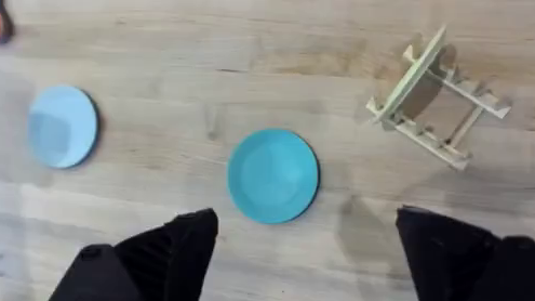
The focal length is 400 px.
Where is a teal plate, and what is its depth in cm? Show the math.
Pixel: (272, 177)
Edges: (273, 129), (273, 223)
Size in pixels = 223 - 129 = 94 px
True size ≈ 11.4 cm
Distance = focal length × true size / size in pixels = 400 × 11.4 / 94 = 48.5 cm
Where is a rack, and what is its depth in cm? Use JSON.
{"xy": [438, 103], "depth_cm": 44.0}
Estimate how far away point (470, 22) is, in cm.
43.4
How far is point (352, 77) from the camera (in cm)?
46.3
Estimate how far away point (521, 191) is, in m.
0.420
